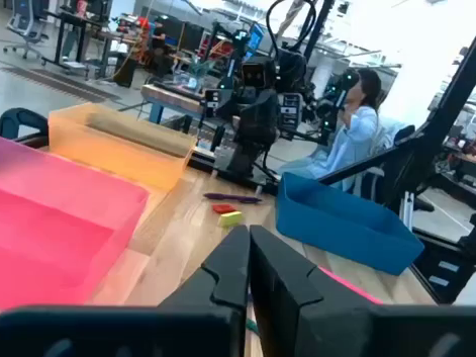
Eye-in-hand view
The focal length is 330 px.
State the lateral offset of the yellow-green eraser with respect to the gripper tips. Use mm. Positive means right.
-3

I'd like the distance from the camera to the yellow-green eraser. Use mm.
546

